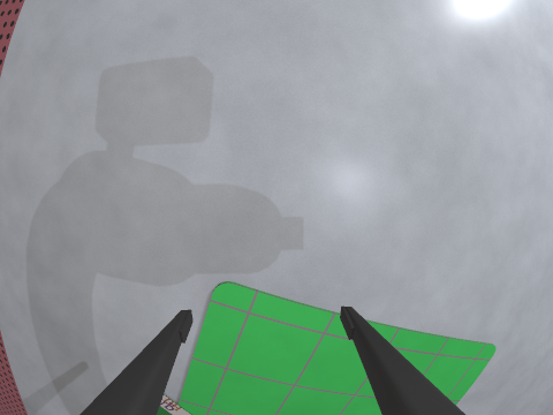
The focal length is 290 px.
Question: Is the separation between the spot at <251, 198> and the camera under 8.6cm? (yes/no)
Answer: no

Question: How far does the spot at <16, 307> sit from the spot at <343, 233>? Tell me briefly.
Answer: roughly 26.7cm

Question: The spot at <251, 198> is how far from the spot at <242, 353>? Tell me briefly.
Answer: Around 10.2cm.

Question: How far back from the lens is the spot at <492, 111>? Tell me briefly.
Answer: The camera is 15.0cm from the spot at <492, 111>.

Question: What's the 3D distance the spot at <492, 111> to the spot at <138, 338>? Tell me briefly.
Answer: Around 28.5cm.

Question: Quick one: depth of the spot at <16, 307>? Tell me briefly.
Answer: It's roughly 16.8cm from the lens.

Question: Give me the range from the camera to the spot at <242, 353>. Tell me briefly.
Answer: The spot at <242, 353> sits about 17.4cm away.

